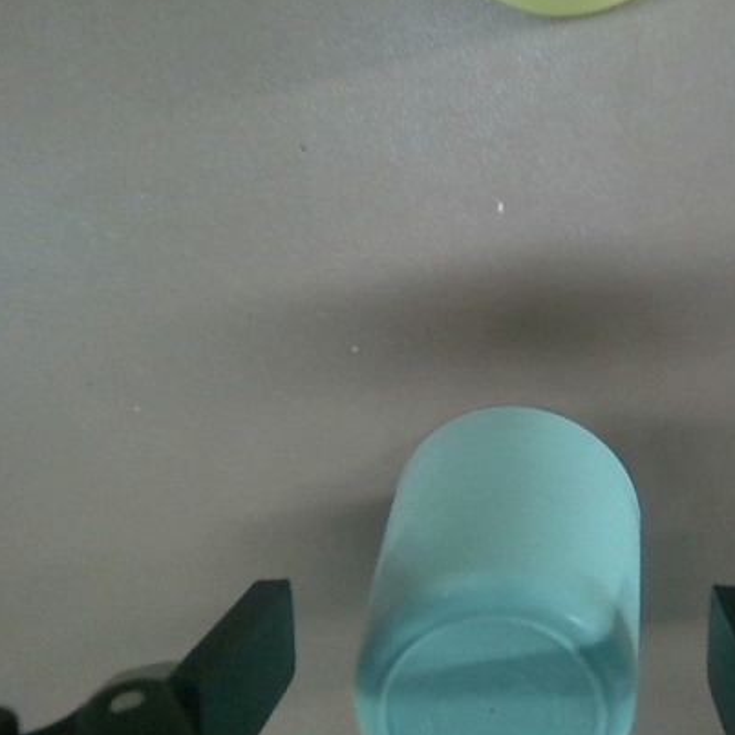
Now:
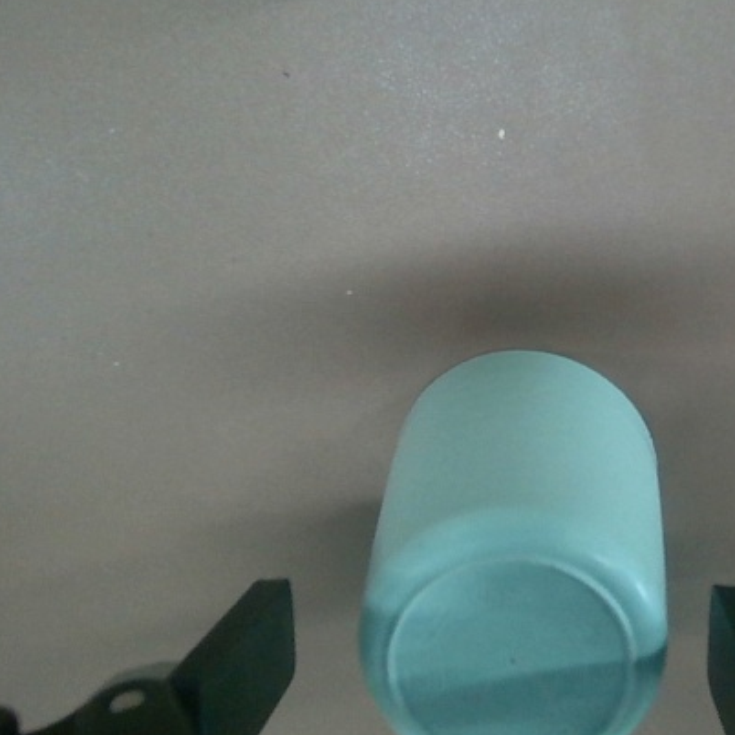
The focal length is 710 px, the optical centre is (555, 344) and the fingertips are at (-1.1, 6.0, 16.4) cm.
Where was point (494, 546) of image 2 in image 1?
[478, 607]
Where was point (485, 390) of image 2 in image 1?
[478, 447]
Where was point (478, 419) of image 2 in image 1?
[470, 478]
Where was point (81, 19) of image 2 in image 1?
[115, 96]
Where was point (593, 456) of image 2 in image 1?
[573, 517]
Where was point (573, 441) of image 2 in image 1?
[556, 502]
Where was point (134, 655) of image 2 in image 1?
[136, 650]
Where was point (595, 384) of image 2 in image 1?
[580, 441]
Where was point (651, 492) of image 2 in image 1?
[630, 542]
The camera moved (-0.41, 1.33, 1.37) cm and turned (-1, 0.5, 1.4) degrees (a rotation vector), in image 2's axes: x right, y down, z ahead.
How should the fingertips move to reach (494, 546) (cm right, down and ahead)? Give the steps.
Match in image 1: (478, 607)
Lens distortion: small
Without the rotation = (478, 607) rotated by (1, -0.5, -1.4) degrees = (478, 595)
Parallax in y = 595 − 546 = 49 px
Pixels from centre = 595 − 344 = 251 px
Depth = (focal length × move down − pixels from centre × move ahead) / parallax = (710 × 1.33 − 251 × 1.37) / 49 = (944.3 − 343.87) / 49 = 600.43 / 49 = 12.3 cm
Right of the camera = (x − centre x) × depth / focal length = (494 − 555) × 12.3 / 710 = -1.1 cm
Down from the camera = (y − centre y) × depth / focal length = (546 − 344) × 12.3 / 710 = 3.5 cm
From the fingertips = (right, down, depth) − fingertips = (-1.1, 3.5, 12.3) − (-1.1, 6.0, 16.4) = (0.0, -2.5, -4.1) cm
Would closing now pinch that exact spot? no
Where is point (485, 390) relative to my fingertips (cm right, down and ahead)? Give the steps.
Match in image 1: (478, 447)
Lens distortion: small
Without the rotation = (478, 447) rotated by (1, -0.5, -1.4) degrees = (474, 436)
Parallax in y = 436 − 390 = 46 px
Pixels from centre = 436 − 344 = 92 px
Depth = (focal length × move down − pixels from centre × move ahead) / parallax = (710 × 1.33 − 92 × 1.37) / 46 = (944.3 − 126.04) / 46 = 818.26 / 46 = 17.8 cm
Right of the camera = (x − centre x) × depth / focal length = (485 − 555) × 17.8 / 710 = -1.8 cm
Down from the camera = (y − centre y) × depth / focal length = (390 − 344) × 17.8 / 710 = 1.2 cm
From the fingertips = (right, down, depth) − fingertips = (-1.8, 1.2, 17.8) − (-1.1, 6.0, 16.4) = (-0.7, -4.8, 1.4) cm
Would closing now pinch that exact spot? no
